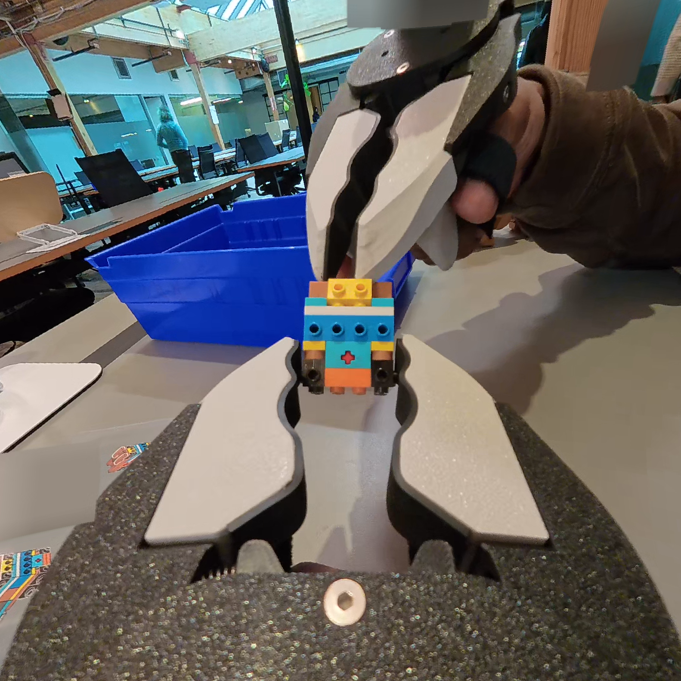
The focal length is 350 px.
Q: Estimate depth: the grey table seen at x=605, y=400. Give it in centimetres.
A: about 21.8 centimetres
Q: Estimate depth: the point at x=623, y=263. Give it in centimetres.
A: about 31.2 centimetres
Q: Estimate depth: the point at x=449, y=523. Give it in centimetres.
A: about 6.2 centimetres
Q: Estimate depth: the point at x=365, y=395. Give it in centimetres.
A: about 26.4 centimetres
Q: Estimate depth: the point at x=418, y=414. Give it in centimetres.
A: about 8.7 centimetres
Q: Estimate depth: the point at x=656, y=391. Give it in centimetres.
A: about 21.7 centimetres
